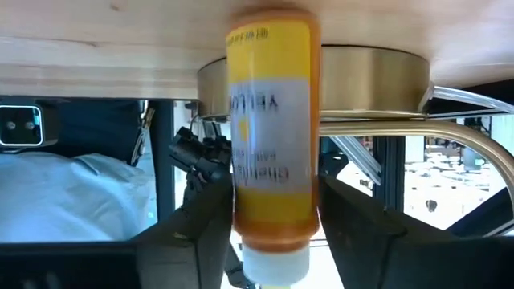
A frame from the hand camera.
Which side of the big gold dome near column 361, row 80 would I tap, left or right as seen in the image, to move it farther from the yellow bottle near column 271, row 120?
Left.
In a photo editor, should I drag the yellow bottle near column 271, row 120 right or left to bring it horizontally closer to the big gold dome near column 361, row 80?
Right.
